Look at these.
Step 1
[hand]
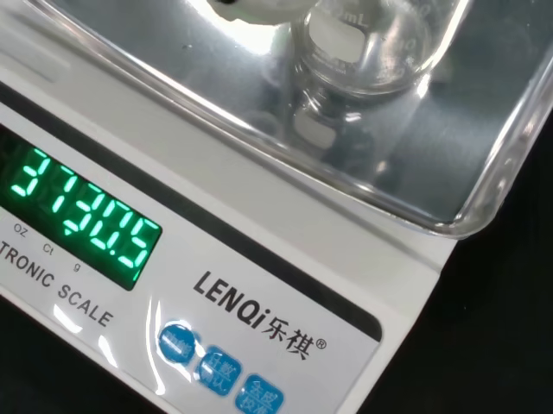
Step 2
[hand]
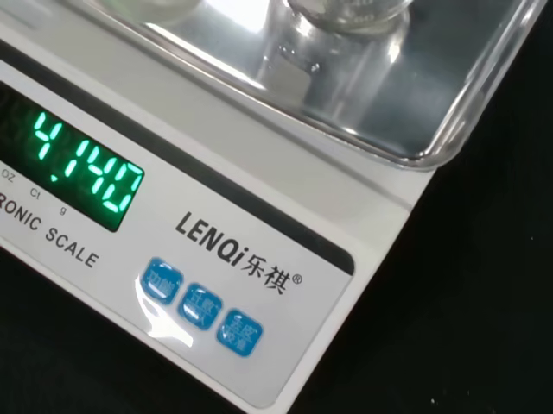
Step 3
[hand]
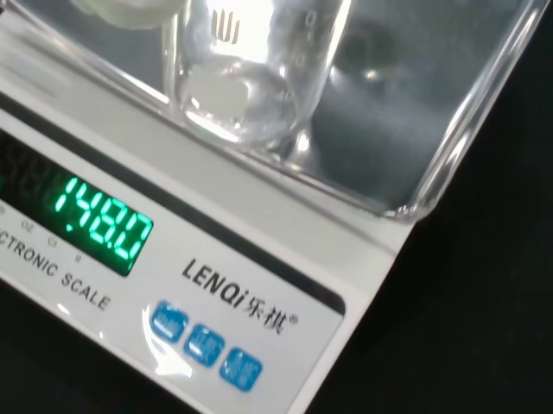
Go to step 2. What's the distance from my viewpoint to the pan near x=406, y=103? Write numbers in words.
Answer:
Sixteen centimetres
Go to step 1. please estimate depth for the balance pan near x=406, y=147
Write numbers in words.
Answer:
Sixteen centimetres
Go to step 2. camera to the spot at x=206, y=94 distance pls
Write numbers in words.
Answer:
Eighteen centimetres
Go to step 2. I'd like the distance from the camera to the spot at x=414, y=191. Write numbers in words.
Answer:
Seventeen centimetres
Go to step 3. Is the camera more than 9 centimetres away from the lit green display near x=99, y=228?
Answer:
Yep
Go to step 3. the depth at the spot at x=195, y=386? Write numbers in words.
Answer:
Twenty centimetres
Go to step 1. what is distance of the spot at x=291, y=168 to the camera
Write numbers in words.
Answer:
Seventeen centimetres
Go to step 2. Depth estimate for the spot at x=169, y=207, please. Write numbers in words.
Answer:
Eighteen centimetres
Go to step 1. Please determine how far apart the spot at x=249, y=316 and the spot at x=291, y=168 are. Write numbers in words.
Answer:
Five centimetres
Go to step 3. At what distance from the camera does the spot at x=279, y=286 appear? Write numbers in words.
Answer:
Nineteen centimetres
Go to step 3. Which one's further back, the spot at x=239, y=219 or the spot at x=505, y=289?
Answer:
The spot at x=505, y=289
